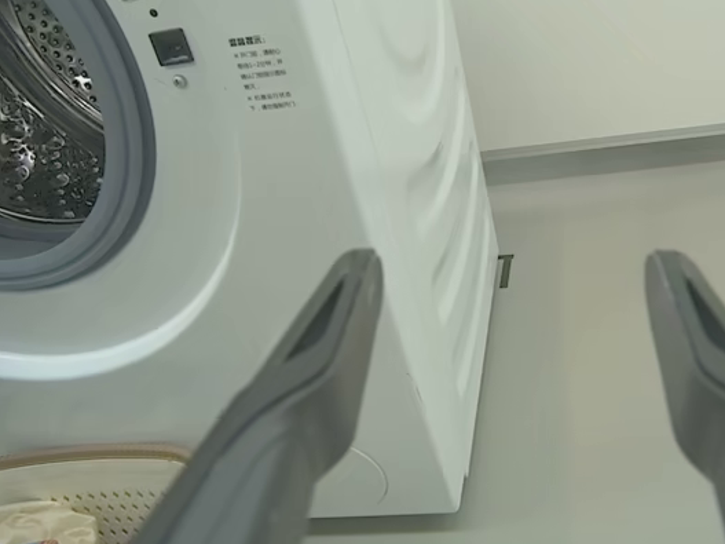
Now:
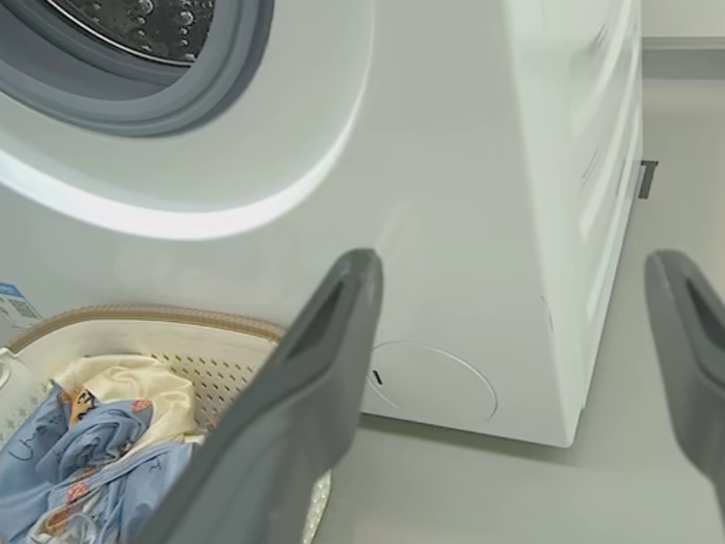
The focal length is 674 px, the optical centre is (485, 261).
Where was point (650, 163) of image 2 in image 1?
[506, 256]
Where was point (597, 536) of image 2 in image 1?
out of view
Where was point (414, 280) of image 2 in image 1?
hidden
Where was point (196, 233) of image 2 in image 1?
[92, 369]
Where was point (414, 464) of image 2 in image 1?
out of view
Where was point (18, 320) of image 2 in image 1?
out of view
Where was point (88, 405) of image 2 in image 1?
out of view
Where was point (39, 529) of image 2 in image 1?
out of view
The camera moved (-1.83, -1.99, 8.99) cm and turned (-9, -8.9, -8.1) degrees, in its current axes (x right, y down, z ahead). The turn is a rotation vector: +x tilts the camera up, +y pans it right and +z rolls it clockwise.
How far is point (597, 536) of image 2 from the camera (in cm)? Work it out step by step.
In image 1: out of view, so can't triangulate
Depth ≈ 51.2 cm
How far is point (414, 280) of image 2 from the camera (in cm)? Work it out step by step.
In image 1: hidden, so can't triangulate
Depth ≈ 45.4 cm
